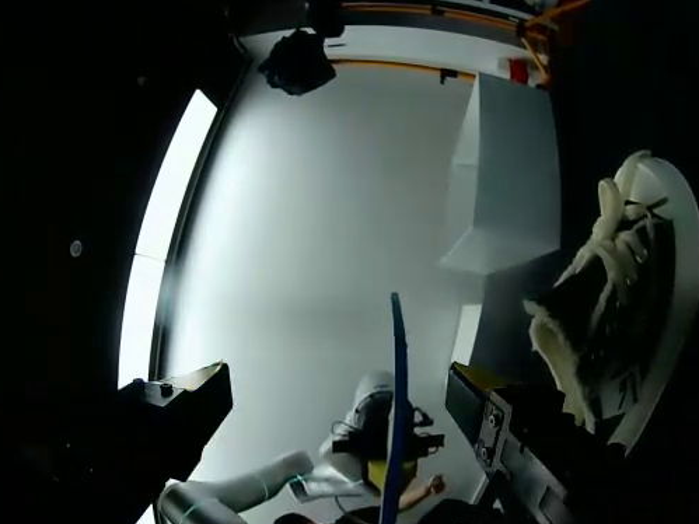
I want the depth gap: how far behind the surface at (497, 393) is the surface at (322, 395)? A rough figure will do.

around 1.5 meters

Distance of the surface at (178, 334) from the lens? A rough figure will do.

around 1.8 meters

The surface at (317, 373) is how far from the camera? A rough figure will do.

around 1.6 meters

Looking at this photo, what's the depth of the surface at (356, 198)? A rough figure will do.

around 1.7 meters

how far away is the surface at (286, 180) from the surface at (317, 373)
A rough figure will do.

around 1.2 meters

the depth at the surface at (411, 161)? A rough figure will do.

around 1.7 meters

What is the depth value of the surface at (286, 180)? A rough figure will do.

around 1.8 meters

